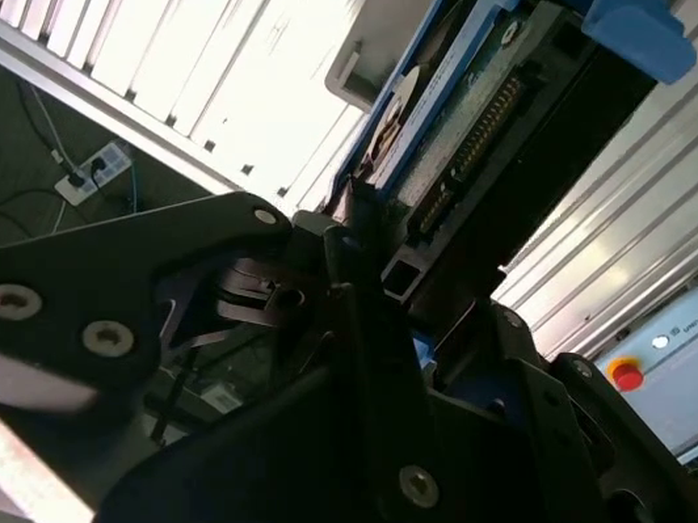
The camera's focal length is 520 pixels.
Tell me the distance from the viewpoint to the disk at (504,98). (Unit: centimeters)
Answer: Looks like 11.0 cm.
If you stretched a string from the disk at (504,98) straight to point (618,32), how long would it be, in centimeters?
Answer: roughly 2.5 cm
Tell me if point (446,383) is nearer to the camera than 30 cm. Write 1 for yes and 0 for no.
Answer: 1
